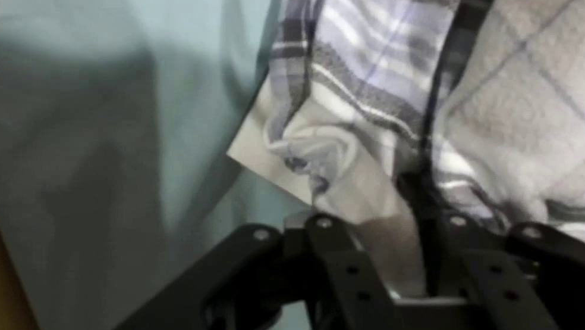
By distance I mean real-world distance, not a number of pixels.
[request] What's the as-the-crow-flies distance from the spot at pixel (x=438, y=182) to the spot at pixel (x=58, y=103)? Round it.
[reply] 15 centimetres.
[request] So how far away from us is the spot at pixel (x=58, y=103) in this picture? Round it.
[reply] 17 centimetres.
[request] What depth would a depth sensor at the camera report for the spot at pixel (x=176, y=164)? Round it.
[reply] 20 centimetres.
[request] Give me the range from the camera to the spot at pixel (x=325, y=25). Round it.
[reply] 15 centimetres.
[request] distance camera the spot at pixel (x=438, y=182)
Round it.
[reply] 15 centimetres.
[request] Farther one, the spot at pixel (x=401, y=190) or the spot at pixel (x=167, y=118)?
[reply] The spot at pixel (x=167, y=118).
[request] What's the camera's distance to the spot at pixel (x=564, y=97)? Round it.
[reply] 13 centimetres.
